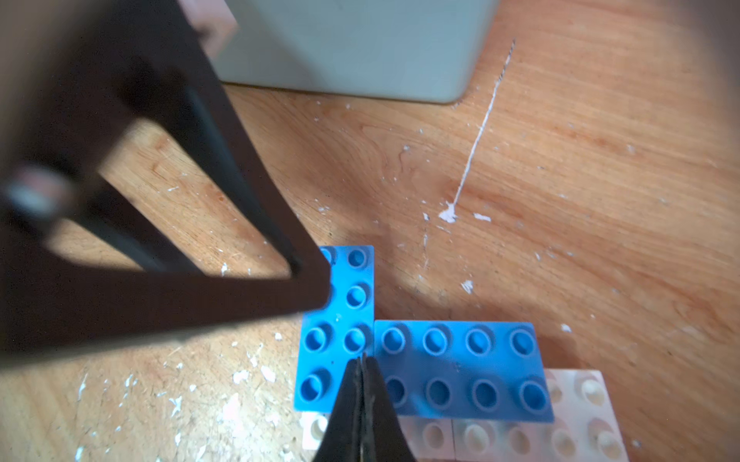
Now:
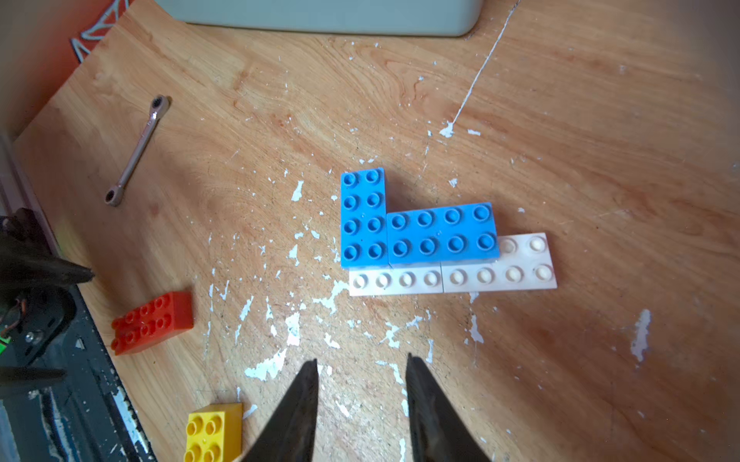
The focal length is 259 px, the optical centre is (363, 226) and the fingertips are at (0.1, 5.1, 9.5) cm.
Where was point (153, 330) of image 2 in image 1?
out of view
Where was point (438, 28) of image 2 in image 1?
[425, 93]
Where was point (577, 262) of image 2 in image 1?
[662, 412]
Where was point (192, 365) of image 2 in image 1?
out of view
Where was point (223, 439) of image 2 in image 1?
out of view
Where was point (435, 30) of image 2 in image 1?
[422, 95]
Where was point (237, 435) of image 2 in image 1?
out of view
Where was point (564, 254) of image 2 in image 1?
[641, 398]
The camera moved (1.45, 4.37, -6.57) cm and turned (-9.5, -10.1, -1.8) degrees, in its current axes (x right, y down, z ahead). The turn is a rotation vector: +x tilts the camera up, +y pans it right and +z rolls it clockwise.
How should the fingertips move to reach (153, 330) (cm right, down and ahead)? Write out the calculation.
Same point in image 1: out of view, so can't triangulate
Depth ≈ 22.2 cm
Right of the camera ≈ -18.0 cm
Down from the camera ≈ 8.3 cm
Offset = (right, down, depth) - fingertips = (-18.0, 8.3, 22.2) - (0.1, 5.1, 9.5) = (-18.1, 3.2, 12.7) cm
Would closing now pinch that exact spot? no
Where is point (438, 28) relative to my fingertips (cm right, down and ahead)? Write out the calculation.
Same point in image 1: (425, 93)
Lens distortion: small
Corrected for the turn = (425, 93) rotated by (9.5, 10.1, 1.8) degrees = (492, 24)
Parallax in x = 492 - 438 = 54 px
Pixels from centre = 492 - 363 = 129 px
Depth = (focal length × move right - pixels from centre × move ahead) / parallax = (259 × 1.45 - 129 × (-6.57)) / 54 = (375.55 - (-847.53)) / 54 = 1223.08 / 54 = 22.6 cm
Right of the camera ≈ 6.6 cm
Down from the camera ≈ -16.1 cm
Offset = (right, down, depth) - fingertips = (6.6, -16.1, 22.6) - (0.1, 5.1, 9.5) = (6.5, -21.2, 13.1) cm
Would closing now pinch that exact spot? no
